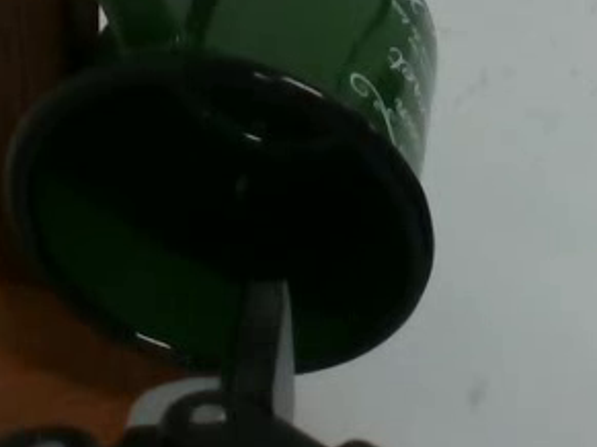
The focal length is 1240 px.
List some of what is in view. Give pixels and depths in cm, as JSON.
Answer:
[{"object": "green mug", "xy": [239, 181], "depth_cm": 32.0}]

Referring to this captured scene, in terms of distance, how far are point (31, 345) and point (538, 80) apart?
20.2 centimetres

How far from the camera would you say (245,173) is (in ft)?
1.050

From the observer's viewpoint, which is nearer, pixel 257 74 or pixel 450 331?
pixel 257 74

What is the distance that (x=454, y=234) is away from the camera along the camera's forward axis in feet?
1.271

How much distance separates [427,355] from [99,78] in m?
0.161

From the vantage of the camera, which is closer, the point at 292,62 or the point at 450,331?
the point at 292,62

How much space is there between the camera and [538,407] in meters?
0.355

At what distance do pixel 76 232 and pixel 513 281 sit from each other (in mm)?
150

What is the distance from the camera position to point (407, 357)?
35.9cm

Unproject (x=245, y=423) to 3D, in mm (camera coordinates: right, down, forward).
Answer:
(-6, 21, 134)

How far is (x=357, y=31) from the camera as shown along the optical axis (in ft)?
0.846

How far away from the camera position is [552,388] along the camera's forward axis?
359 mm

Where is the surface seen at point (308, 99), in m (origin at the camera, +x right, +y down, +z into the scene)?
(0.002, -0.023, 0.231)

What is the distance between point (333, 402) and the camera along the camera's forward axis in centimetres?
34.8

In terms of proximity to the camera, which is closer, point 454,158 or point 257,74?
point 257,74

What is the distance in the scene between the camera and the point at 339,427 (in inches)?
13.52
